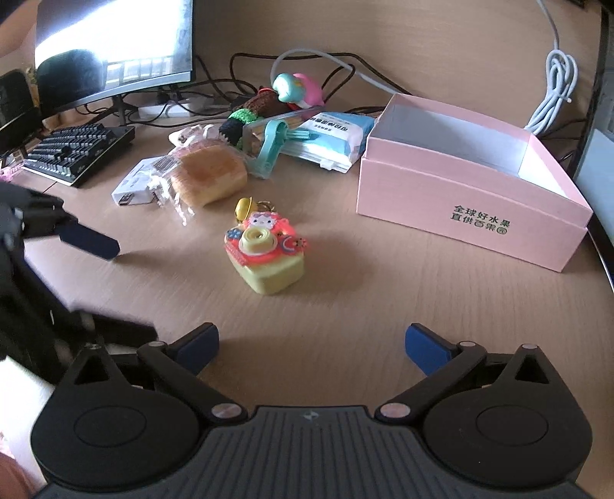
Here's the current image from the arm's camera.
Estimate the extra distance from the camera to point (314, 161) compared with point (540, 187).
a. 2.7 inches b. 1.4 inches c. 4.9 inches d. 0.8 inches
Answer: c
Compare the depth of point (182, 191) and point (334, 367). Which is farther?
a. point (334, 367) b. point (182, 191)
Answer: b
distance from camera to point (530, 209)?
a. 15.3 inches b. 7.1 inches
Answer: b
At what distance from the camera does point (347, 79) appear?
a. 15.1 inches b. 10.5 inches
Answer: a
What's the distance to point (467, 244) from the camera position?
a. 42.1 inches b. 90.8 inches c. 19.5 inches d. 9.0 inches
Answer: d
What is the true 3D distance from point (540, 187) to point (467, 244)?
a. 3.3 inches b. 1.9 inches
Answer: a
